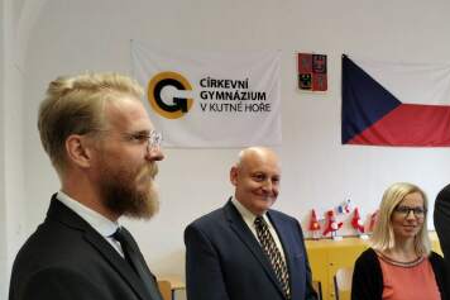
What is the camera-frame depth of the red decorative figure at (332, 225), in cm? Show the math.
Edge pixels: (331, 209), (331, 238)
True size across the line of sight ≈ 30.8 cm
Apparent size = 238 - 209 = 29 px
Focal length ≈ 470 px
Depth = focal length × true size / apparent size = 470 × 30.8 / 29 = 499.2 cm
